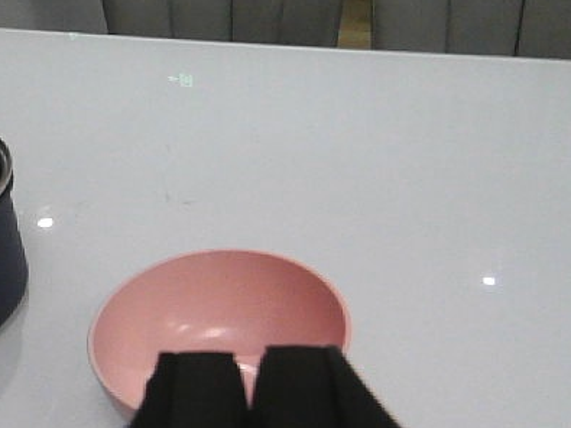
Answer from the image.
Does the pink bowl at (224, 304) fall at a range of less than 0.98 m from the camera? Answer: yes
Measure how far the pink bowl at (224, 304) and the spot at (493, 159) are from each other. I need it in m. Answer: 0.327 m
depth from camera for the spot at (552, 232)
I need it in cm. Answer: 54.3 cm
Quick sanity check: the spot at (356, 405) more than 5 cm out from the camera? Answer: yes
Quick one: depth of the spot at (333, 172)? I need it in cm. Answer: 62.7 cm
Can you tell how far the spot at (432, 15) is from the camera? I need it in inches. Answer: 47.5 in
